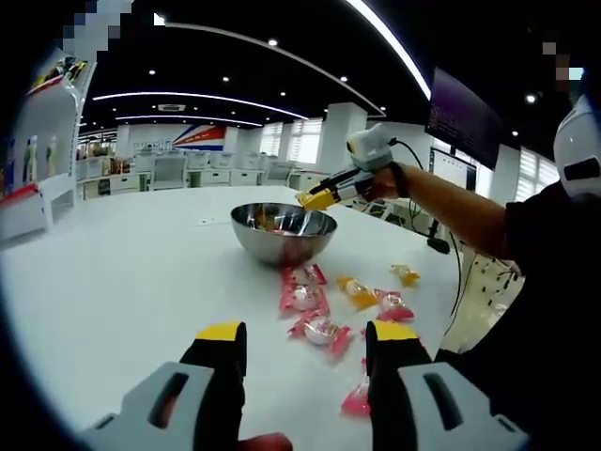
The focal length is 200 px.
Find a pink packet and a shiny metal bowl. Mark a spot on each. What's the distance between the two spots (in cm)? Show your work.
Pink packet: at (314, 326), depth ≈ 21.1 cm
Shiny metal bowl: at (301, 240), depth ≈ 29.1 cm
Offset across the image ≈ 9.8 cm
Depth offset = 29.1 - 21.1 = 8.0 cm
Straight-line distance = sqrt(offset across the image^2 + depth offset^2) = sqrt(9.8^2 + 8.0^2) = 12.7 cm
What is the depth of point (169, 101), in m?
3.945
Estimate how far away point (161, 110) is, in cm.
415.7
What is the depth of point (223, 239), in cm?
43.7
